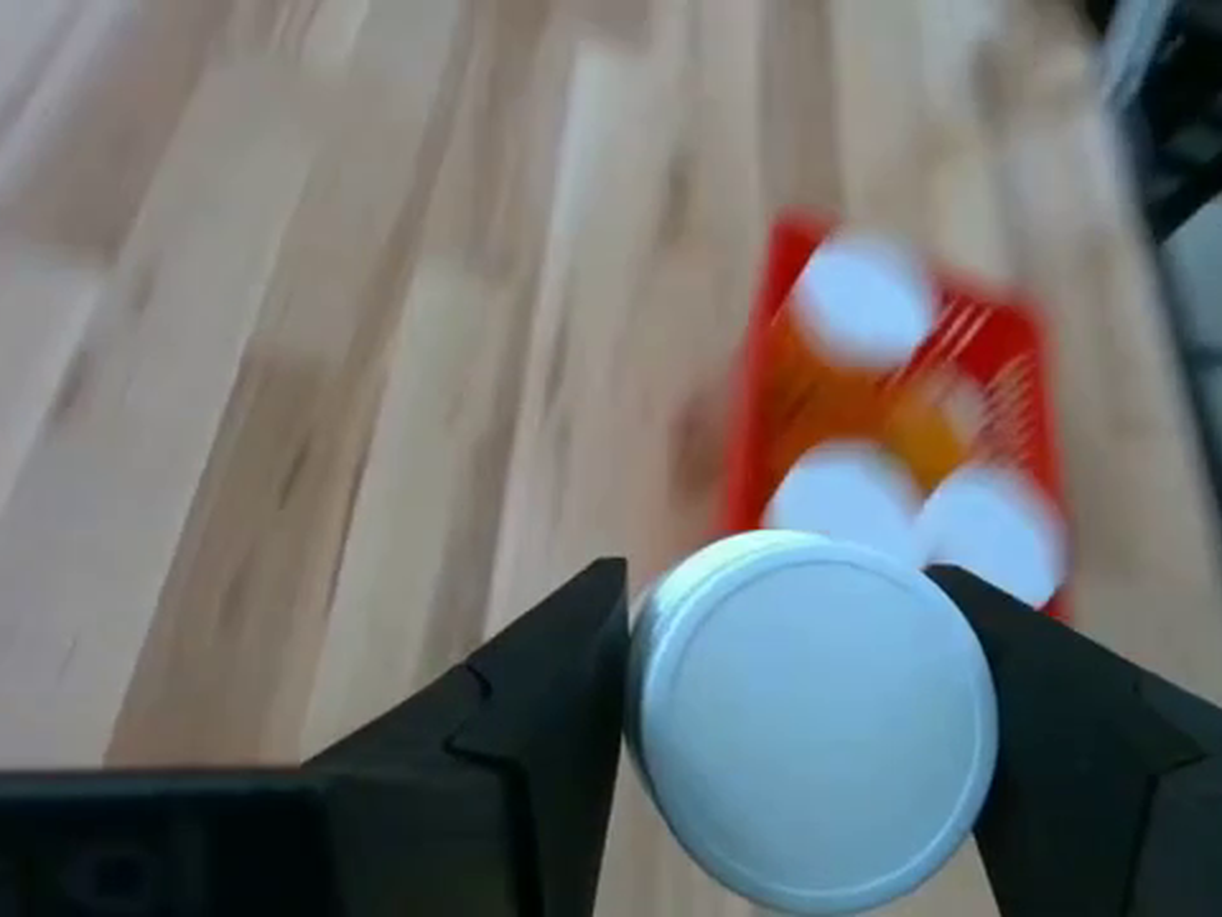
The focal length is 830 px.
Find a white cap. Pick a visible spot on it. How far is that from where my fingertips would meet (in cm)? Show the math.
Where the fingertips would meet: at (790, 609), depth: about 11.0 cm
White cap: at (813, 696), depth: about 7.9 cm
Forward = object depth - fingertip depth = 7.9 - 11.0 = -3.1 cm
Right of the fingertips: about -0.1 cm
Down from the fingertips: about 0.3 cm
Total distance = sqrt(forward^2 + right^2 + down^2) = sqrt((-3.1)^2 + (-0.1)^2 + 0.3^2) = 3.1 cm
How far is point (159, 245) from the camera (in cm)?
26.5
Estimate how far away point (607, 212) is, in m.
0.335
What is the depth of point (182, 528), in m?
0.233
